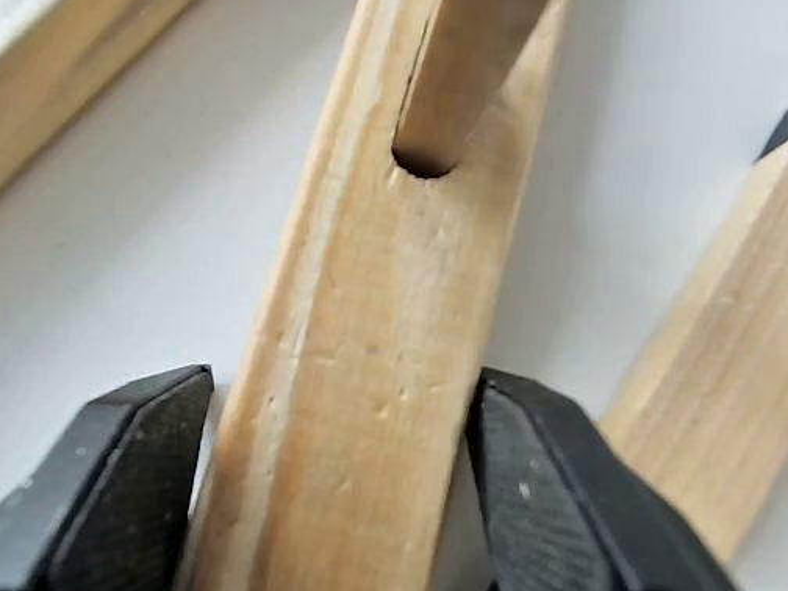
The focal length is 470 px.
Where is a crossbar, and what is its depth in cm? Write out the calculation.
Position in the image: (490, 39)
Edge pixels: (428, 21), (511, 68)
Size in the image = √((511 − 428)² + (68 − 21)²) = 95 px
Physical size ≈ 1.2 cm
Depth = focal length × physical size ÷ size in the image = 470 × 1.2 ÷ 95 = 5.9 cm
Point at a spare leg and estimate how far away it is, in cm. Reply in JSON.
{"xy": [740, 351], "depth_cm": 9.6}
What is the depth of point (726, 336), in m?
0.10
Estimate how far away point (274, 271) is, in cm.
8.3
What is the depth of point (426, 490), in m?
0.08
